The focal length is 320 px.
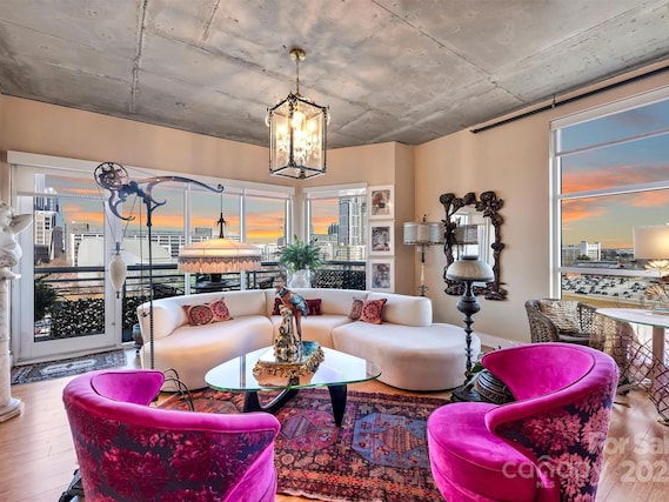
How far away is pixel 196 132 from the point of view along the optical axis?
486 cm

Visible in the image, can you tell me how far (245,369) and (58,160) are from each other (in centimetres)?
367

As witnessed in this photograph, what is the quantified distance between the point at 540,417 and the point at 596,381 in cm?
27

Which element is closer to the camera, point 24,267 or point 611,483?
point 611,483

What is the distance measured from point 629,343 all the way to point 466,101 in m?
3.04

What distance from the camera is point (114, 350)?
4.26m

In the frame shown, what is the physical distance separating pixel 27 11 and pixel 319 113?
227 centimetres

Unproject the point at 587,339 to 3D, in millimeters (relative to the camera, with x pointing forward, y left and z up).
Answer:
(3164, -2479, -865)

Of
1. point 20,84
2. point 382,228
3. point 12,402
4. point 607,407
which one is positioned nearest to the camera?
point 607,407

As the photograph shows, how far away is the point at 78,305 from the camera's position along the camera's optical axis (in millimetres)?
4163

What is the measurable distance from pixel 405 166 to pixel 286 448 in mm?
4444

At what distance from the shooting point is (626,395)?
284 centimetres

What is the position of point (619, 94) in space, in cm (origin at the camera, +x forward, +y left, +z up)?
(333, -294, 161)

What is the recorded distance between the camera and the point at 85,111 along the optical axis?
13.5ft

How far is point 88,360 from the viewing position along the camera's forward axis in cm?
391

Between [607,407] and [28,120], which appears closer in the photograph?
[607,407]

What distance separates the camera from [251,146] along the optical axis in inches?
212

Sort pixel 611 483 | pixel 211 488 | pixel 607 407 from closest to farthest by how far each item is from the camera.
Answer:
pixel 211 488 < pixel 607 407 < pixel 611 483

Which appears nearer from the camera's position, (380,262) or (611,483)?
(611,483)

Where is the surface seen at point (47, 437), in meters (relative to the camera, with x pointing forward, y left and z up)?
(2.29, 2.04, -1.33)

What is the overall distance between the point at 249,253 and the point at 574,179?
155 inches

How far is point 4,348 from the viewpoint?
255 cm

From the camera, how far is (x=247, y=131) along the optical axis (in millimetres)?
4802
